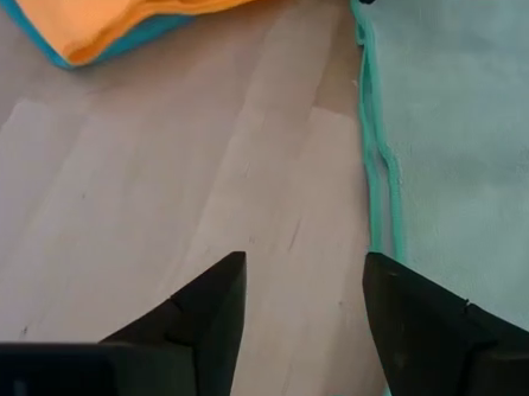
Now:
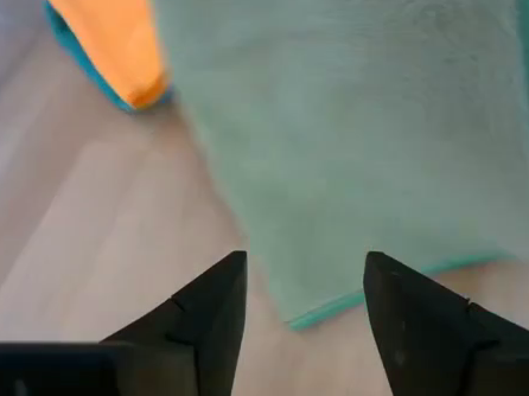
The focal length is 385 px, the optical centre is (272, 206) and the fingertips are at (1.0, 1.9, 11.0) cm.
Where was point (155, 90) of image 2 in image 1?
[96, 44]
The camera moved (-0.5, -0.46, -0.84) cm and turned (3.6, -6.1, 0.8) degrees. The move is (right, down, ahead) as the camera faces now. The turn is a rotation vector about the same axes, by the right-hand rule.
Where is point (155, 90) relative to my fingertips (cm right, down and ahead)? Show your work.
In image 1: (96, 44)
Lens distortion: small, but the parallax is too slight for a reliable depth
Estimated depth ~ 26.1 cm
Right of the camera = (x - centre x) * depth / focal length = (155 - 272) * 26.1 / 385 = -7.9 cm
Down from the camera = (y - centre y) * depth / focal length = (90 - 206) * 26.1 / 385 = -7.9 cm
From the fingertips = (right, down, depth) - fingertips = (-7.9, -7.9, 26.1) - (1.0, 1.9, 11.0) = (-8.9, -9.8, 15.1) cm
Would closing now pinch that exact spot? no
